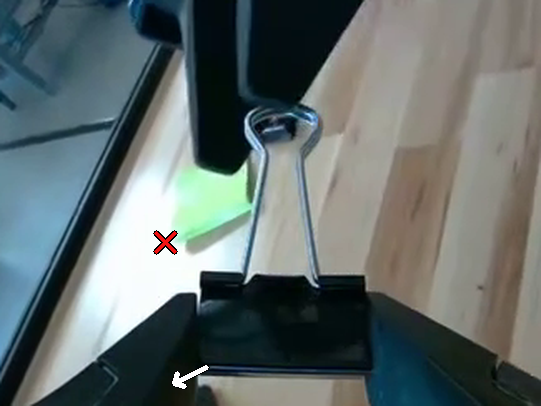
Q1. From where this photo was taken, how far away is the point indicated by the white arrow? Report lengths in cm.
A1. around 7.4 cm

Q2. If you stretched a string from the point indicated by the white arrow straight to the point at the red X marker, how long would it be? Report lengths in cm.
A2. around 38.9 cm

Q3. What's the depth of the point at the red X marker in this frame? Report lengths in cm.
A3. around 45.5 cm

